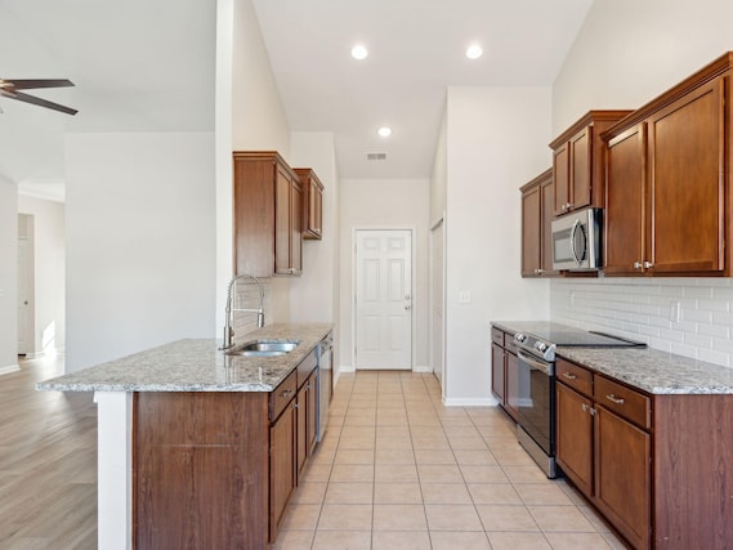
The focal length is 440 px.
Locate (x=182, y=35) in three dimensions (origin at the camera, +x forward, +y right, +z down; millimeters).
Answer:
(4183, -1721, -2244)

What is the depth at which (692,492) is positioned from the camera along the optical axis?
182 cm

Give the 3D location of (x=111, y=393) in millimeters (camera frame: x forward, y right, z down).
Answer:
(1926, -1092, 508)

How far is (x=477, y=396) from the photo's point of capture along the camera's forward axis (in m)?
4.63

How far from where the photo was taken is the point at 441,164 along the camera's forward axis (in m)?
5.16

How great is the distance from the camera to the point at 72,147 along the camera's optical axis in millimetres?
5342

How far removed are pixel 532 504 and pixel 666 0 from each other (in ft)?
10.8

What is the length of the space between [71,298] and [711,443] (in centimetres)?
612

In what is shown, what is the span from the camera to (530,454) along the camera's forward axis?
3291 mm

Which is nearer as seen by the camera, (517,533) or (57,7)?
(517,533)

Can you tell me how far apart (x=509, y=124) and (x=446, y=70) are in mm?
865

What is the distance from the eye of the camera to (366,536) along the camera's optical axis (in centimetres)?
233

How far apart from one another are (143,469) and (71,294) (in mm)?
4278

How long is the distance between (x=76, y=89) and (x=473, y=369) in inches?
202

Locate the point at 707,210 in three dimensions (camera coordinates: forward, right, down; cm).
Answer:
(182, 145, -27)

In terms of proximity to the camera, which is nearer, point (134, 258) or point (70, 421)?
point (70, 421)

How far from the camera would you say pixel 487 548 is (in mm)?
2209

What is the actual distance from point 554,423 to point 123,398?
253 cm

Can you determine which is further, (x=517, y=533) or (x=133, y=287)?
(x=133, y=287)

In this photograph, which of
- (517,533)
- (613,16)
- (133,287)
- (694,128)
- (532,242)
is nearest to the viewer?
(694,128)

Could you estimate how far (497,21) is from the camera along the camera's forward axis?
13.0 ft

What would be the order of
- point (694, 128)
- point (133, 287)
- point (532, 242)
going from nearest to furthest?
point (694, 128) → point (532, 242) → point (133, 287)

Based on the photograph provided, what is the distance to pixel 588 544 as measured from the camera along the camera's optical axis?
222cm
